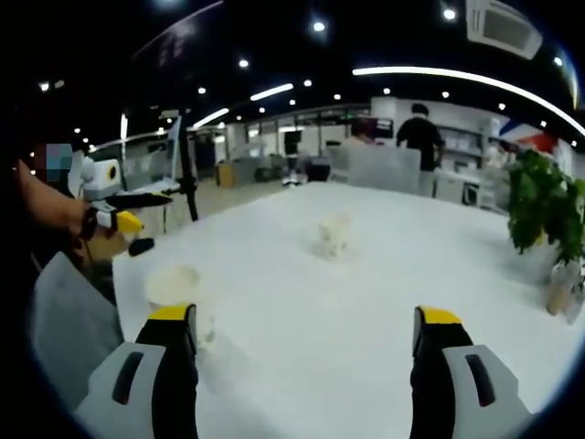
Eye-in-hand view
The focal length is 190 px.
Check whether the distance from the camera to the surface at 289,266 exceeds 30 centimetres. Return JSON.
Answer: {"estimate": true}
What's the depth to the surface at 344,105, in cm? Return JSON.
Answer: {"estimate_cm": 496.2}
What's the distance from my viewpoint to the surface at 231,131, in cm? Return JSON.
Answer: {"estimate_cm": 530.5}
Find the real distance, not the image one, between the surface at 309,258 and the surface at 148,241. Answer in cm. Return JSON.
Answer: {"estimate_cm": 49.3}
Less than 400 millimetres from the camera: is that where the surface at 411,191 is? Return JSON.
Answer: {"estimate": false}
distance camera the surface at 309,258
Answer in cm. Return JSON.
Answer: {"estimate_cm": 41.4}
